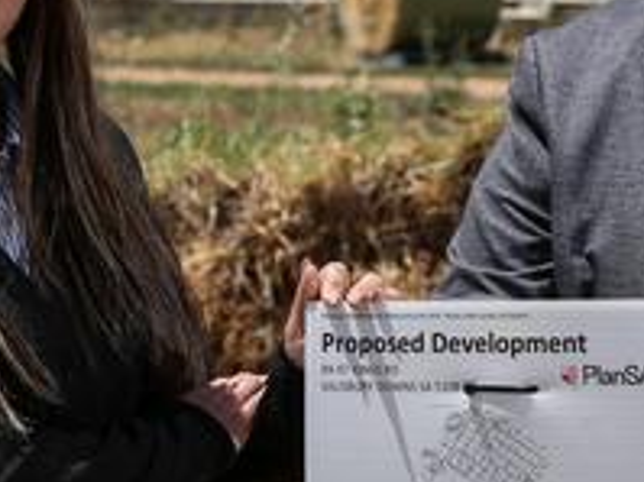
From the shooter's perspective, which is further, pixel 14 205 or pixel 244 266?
pixel 244 266

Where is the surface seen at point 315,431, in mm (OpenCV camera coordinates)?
(-7, 223, 2854)

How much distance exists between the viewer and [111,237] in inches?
113

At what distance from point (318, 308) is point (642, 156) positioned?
45 centimetres

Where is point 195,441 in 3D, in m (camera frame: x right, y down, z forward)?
(-0.14, 0.23, 2.79)

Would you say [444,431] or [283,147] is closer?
[444,431]

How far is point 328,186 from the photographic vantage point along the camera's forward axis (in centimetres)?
673

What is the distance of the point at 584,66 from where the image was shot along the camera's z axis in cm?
309

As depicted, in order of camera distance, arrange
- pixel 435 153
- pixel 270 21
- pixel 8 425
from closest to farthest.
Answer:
pixel 8 425, pixel 435 153, pixel 270 21

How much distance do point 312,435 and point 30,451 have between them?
38 cm

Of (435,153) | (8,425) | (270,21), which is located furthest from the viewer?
(270,21)

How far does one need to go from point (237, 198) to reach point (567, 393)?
4.16 meters

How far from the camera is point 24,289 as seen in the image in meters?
2.74

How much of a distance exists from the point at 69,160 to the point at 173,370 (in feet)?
0.91

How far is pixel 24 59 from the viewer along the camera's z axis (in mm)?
2952

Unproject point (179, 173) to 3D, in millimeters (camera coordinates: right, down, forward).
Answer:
(-405, -194, 6910)

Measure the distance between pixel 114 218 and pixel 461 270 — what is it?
49cm

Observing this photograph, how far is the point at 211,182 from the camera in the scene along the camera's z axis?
22.5 ft

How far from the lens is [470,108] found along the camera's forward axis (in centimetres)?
726

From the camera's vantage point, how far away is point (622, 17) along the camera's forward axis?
313 centimetres

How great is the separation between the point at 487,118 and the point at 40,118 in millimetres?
3910

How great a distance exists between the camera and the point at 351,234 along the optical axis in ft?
22.1
